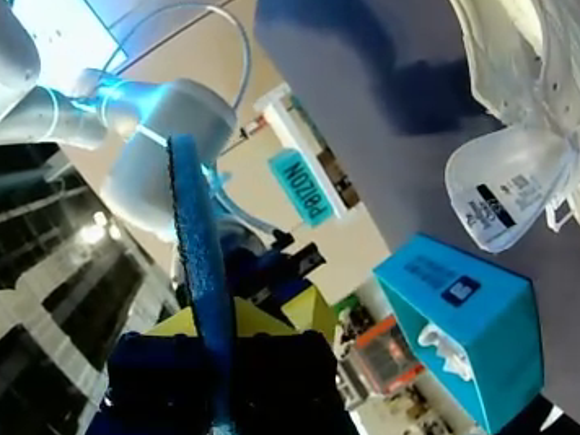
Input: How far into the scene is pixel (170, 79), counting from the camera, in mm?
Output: 1849 millimeters
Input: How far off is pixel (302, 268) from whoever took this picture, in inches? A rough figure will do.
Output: 9 inches
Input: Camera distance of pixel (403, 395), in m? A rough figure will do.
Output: 5.59 meters
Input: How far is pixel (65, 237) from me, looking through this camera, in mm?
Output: 5609 millimeters
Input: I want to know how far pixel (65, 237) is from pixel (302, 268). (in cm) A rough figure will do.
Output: 687 centimeters
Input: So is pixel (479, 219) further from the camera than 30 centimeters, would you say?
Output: No
